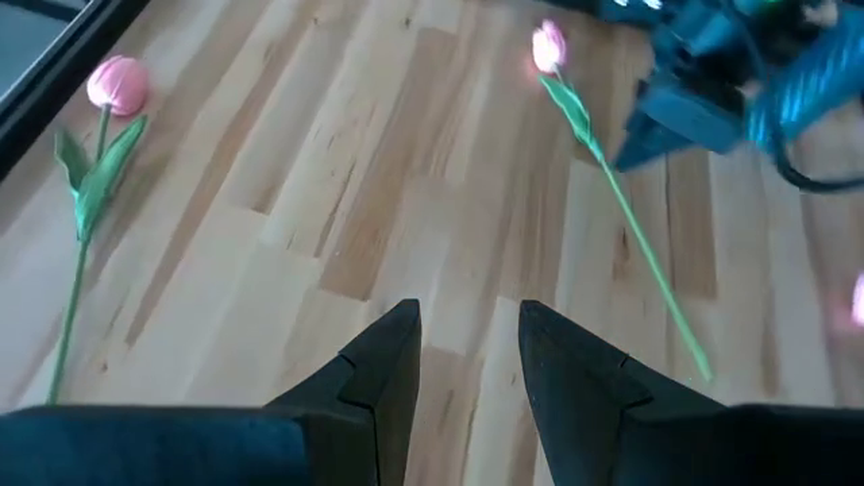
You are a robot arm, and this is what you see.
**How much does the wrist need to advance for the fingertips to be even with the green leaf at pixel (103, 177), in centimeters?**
20.3 cm.

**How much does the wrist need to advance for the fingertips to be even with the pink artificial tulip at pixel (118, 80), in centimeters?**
25.1 cm.

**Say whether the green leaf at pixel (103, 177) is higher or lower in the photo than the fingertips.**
Higher.

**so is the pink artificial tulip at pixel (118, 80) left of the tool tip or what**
Yes.

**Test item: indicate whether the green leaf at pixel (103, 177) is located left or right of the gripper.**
Left.

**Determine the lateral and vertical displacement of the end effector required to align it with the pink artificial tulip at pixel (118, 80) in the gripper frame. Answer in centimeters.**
Left by 25.0 cm; up by 6.2 cm.

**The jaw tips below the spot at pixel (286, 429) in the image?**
No.

